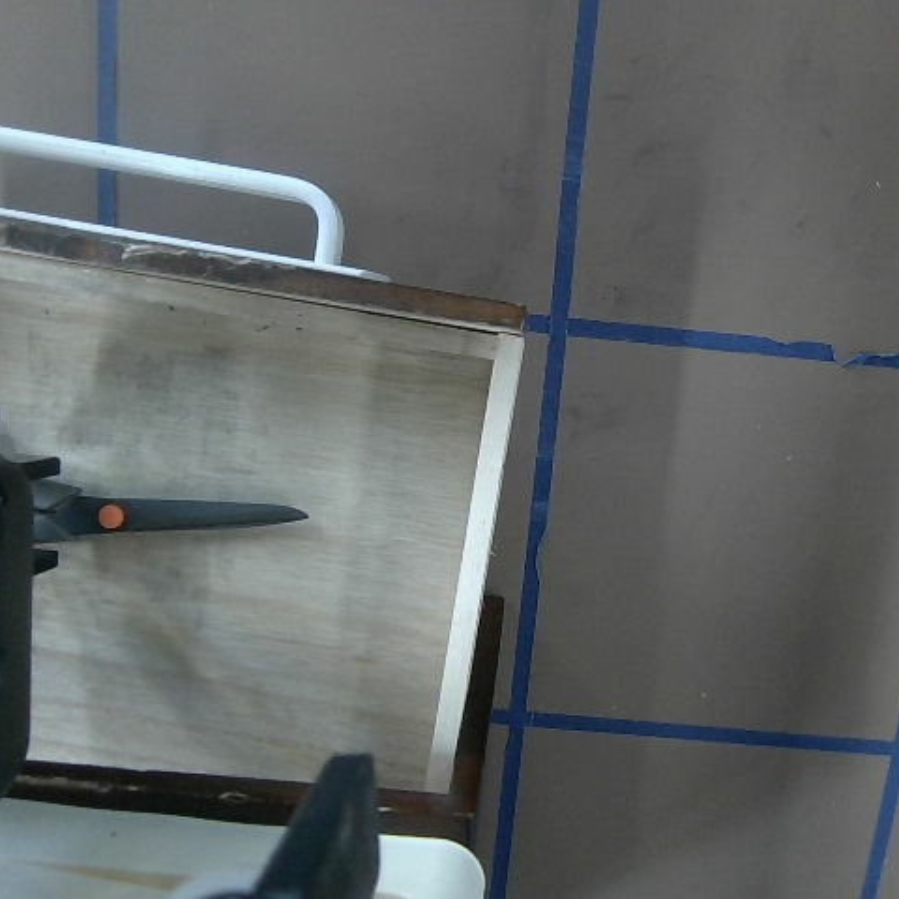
### Tell me the end-effector-frame translation to the handle at column 0, row 139.
left: 222 millimetres; up: 158 millimetres; forward: 173 millimetres

